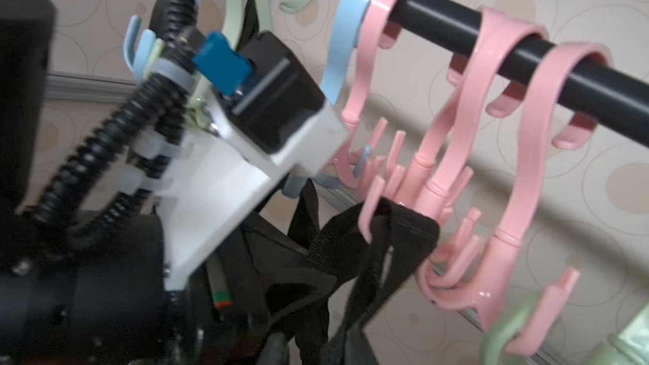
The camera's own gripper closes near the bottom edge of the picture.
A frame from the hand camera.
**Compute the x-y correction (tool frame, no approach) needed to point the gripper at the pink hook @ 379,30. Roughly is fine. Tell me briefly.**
Translate 28 mm right and 66 mm up.

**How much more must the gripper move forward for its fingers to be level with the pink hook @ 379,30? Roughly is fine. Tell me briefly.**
102 mm or so.

